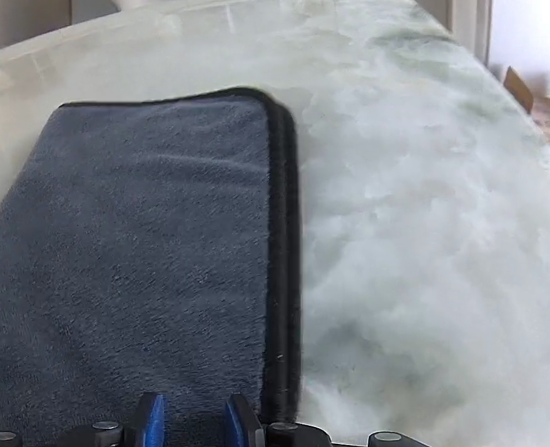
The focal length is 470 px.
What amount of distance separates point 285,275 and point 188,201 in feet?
0.229

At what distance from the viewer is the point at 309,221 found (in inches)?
9.24

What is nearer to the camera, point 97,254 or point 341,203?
point 97,254

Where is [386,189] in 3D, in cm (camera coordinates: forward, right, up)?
(24.8, 6.0, 1.9)

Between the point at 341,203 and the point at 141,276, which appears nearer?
the point at 141,276

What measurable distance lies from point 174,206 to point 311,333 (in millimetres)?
99

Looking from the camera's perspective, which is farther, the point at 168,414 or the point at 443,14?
the point at 443,14

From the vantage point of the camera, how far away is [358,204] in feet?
0.790

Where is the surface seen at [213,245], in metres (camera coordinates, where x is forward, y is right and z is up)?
(0.215, -0.029, -0.010)

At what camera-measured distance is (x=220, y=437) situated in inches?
5.24

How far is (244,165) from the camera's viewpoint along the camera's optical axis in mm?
256

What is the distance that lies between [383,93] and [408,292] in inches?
7.04

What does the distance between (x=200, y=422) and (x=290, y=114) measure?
217 mm

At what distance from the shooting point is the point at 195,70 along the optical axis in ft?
1.289

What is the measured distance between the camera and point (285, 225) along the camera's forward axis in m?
0.223

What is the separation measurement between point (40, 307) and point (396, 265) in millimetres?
165

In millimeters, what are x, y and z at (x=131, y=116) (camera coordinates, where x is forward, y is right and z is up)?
(311, -97, 77)

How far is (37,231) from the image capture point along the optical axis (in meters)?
0.234

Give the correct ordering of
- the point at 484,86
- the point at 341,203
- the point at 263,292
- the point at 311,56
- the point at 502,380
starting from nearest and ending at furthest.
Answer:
the point at 502,380 → the point at 263,292 → the point at 341,203 → the point at 484,86 → the point at 311,56

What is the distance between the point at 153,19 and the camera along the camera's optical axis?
539 mm

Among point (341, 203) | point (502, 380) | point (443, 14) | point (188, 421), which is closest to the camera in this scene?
point (188, 421)

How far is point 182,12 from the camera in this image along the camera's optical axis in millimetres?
541

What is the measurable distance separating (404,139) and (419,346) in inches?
5.76
